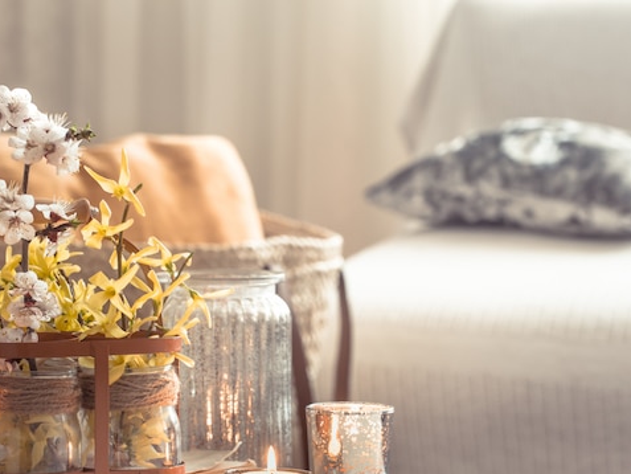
- spatial distance pixel [125, 453] to the small votive candle holder located at [349, 457]: 0.2 metres
- depth to the small votive candle holder located at [349, 457]: 1.5 metres
- the textured silver glass vase located at [240, 368] camera depth: 1.6 metres
- pixel [45, 180] or pixel [103, 468] farther away: pixel [45, 180]
- the textured silver glass vase located at [240, 368] → pixel [45, 180] length: 0.5 metres
- camera range to pixel [125, 453]: 1.4 metres
